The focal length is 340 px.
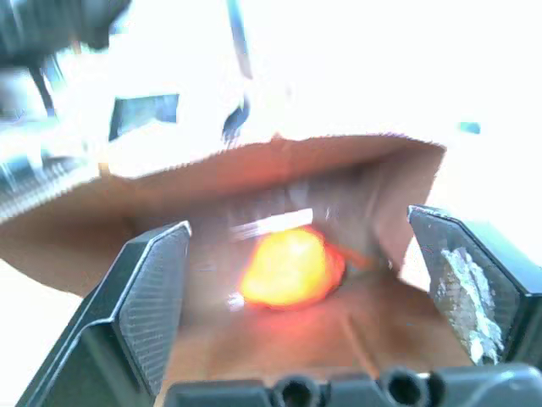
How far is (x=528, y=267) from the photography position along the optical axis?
0.066 m

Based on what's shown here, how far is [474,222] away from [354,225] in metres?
0.149

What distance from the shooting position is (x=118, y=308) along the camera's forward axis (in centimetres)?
6.3

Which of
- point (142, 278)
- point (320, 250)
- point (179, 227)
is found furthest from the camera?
point (320, 250)

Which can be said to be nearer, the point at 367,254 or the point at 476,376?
the point at 476,376

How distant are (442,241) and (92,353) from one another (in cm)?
8.2

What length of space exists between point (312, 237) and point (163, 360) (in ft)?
0.515

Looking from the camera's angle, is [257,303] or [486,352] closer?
[486,352]

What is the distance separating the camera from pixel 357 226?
0.228m

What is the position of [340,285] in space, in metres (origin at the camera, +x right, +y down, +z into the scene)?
(0.050, 0.054, 0.223)

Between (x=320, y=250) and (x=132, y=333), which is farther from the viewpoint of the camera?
(x=320, y=250)

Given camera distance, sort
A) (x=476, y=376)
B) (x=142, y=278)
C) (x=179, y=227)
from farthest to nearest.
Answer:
(x=179, y=227) → (x=142, y=278) → (x=476, y=376)

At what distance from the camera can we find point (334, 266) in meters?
0.219

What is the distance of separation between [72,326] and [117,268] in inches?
0.56

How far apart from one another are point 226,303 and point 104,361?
17.4 centimetres

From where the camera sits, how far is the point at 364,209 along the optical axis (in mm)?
222

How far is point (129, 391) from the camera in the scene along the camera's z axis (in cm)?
6.6

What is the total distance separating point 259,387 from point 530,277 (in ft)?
0.180

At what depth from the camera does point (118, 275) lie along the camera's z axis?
0.070 m

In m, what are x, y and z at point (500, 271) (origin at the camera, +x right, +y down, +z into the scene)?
(0.047, 0.013, 0.066)

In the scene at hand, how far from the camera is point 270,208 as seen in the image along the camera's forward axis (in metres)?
0.234

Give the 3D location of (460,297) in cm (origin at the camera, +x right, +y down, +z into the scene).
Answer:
(4.6, 2.2, 7.8)

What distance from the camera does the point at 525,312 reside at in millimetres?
61
